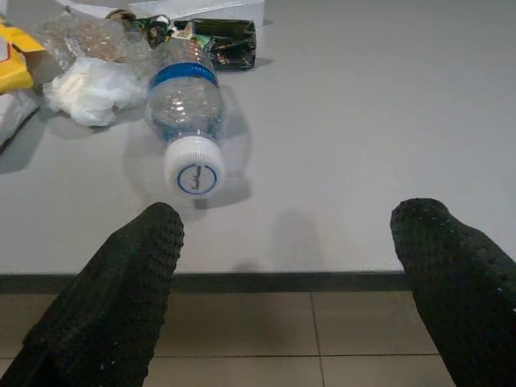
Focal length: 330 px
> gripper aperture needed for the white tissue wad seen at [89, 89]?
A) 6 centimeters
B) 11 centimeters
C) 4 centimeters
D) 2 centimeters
A
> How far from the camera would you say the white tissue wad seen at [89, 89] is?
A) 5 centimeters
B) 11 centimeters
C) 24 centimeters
C
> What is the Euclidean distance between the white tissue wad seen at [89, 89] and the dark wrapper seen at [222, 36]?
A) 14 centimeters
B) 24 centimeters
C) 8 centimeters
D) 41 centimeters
A
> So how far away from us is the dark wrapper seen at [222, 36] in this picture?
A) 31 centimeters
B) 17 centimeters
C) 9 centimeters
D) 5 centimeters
A
